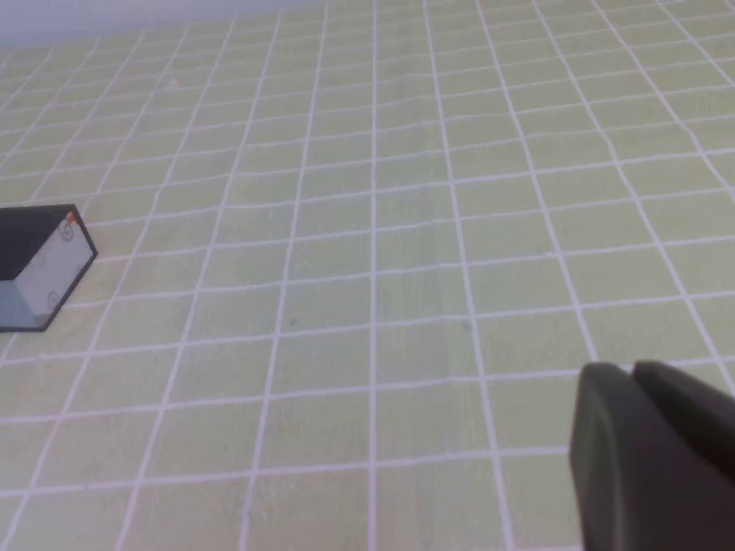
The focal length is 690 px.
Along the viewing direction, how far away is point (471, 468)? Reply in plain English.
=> Roughly 272 millimetres from the viewpoint.
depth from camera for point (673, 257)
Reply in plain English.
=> About 349 millimetres.
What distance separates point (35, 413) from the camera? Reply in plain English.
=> Roughly 329 millimetres from the viewpoint.
